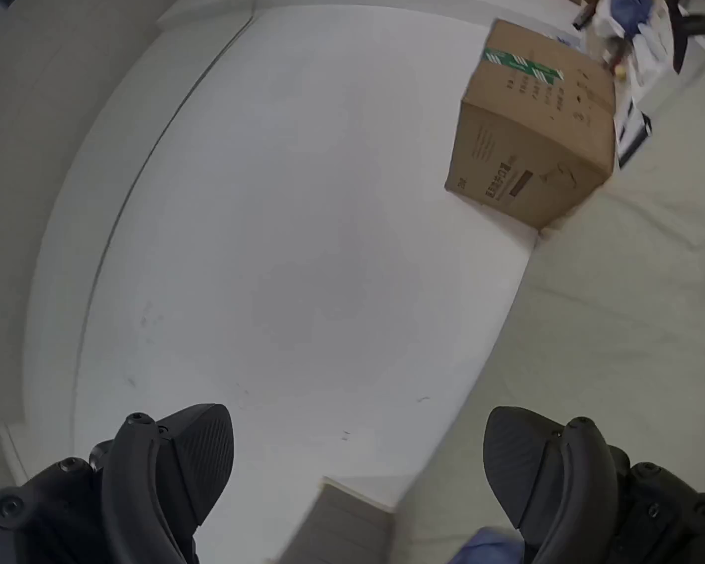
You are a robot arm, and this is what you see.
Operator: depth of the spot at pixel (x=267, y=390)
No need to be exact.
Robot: Looks like 1.3 metres.
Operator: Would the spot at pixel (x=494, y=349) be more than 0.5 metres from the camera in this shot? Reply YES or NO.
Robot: YES.
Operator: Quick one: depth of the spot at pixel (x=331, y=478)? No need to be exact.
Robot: I'd say 1.2 metres.
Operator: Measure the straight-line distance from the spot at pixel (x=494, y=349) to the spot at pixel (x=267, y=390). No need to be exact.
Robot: That's roughly 1.1 metres.
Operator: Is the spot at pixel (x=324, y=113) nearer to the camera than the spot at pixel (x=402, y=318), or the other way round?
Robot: Closer: the spot at pixel (x=402, y=318)
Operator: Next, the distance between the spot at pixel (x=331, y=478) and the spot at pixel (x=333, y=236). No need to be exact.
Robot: Around 1.2 metres.
